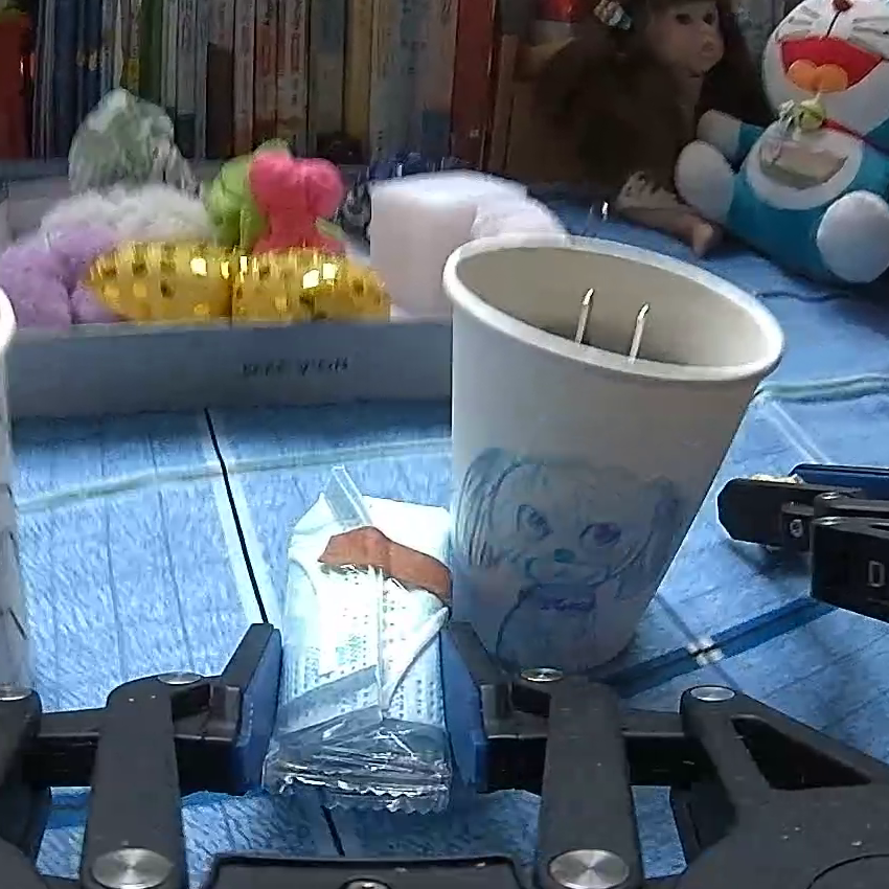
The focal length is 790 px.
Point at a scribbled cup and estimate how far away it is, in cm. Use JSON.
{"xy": [588, 453], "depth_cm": 15.0}
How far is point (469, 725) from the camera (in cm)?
10.7
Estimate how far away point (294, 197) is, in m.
0.329
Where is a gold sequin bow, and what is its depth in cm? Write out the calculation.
Position in the image: (152, 283)
Endpoints: (88, 282), (381, 282)
Span in pixels = 381 − 88 = 293 px
Actual span ≈ 11.3 cm
Depth = focal length × actual span / span in pixels = 790 × 11.3 / 293 = 30.5 cm
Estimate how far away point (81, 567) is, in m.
0.206
